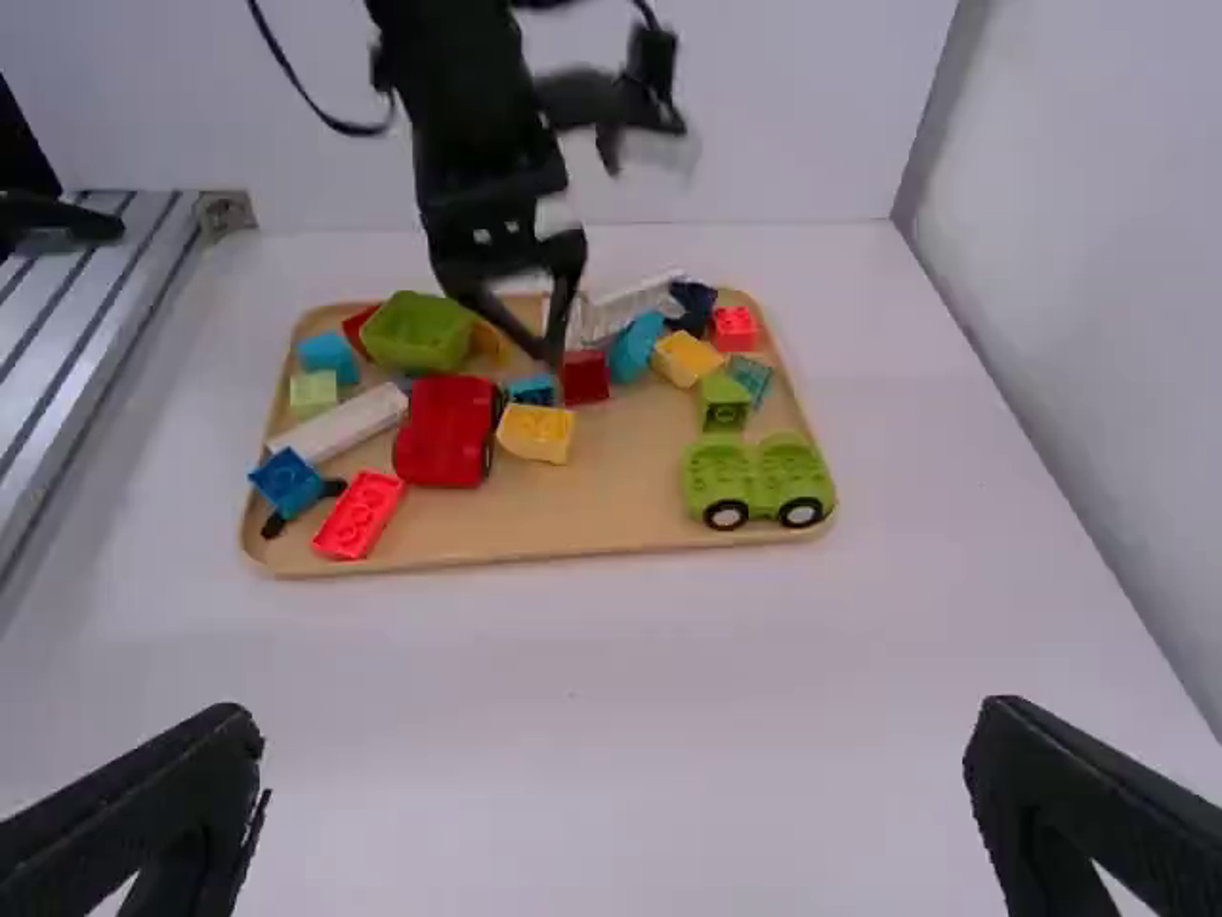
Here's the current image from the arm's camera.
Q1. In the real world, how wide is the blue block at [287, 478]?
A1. 1.5 inches

